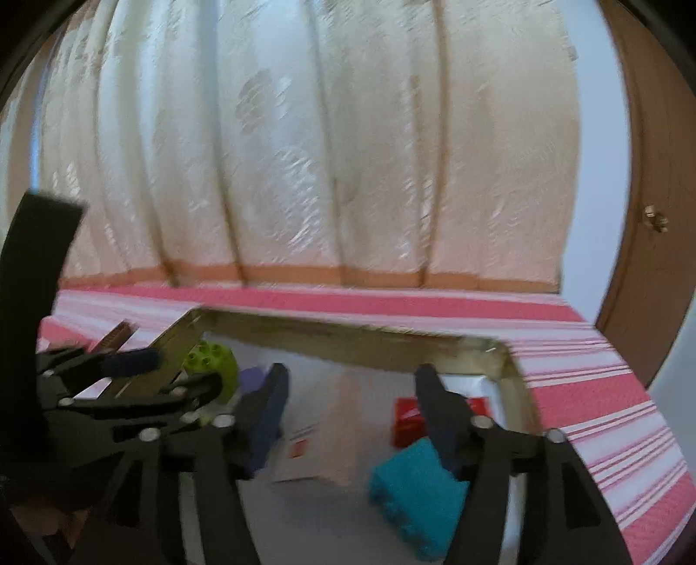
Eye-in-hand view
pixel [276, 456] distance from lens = 0.151 metres.
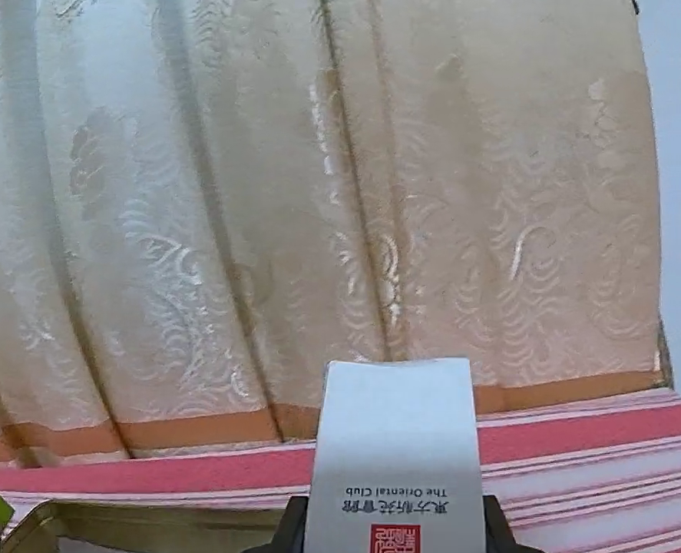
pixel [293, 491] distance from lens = 0.316 metres.
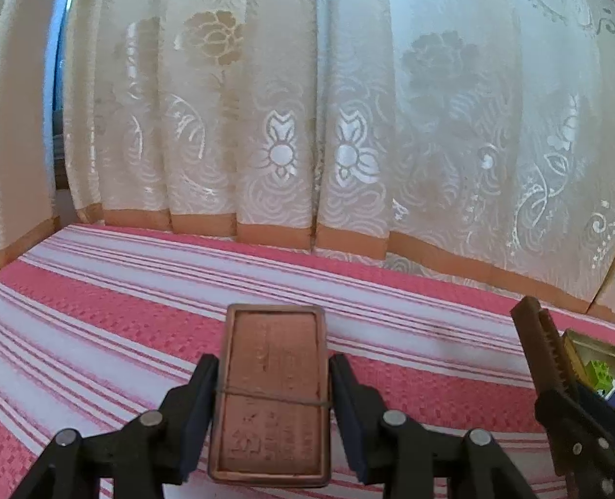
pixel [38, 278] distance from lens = 0.237 metres.
